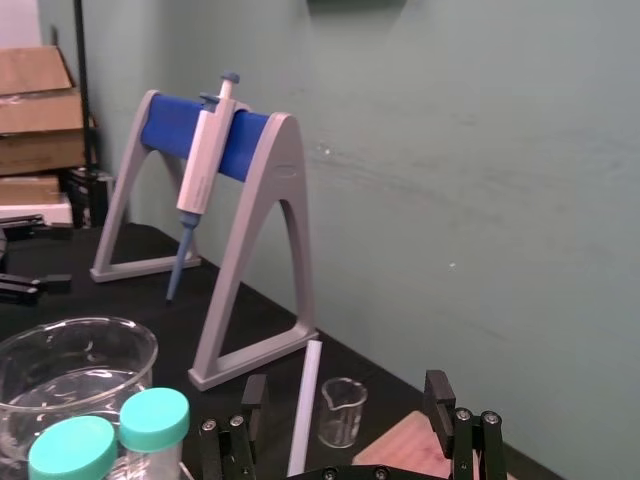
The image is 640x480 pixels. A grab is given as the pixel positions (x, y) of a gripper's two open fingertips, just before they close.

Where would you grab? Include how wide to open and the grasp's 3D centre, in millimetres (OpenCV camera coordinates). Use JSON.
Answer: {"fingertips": [[307, 410], [371, 425]], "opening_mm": 60, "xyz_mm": [14, 157, 360]}

